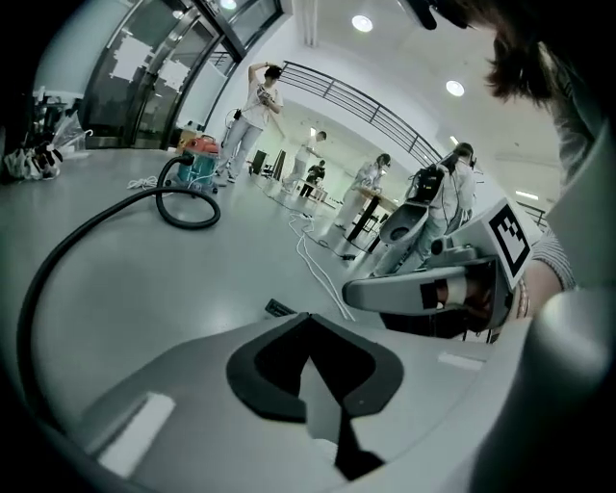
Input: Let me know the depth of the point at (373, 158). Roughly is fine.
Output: Approximately 433 cm.
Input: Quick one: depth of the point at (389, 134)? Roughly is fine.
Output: About 337 cm from the camera.
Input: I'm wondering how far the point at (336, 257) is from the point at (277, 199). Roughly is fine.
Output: The distance is about 141 cm.
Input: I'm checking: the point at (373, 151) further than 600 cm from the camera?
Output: no
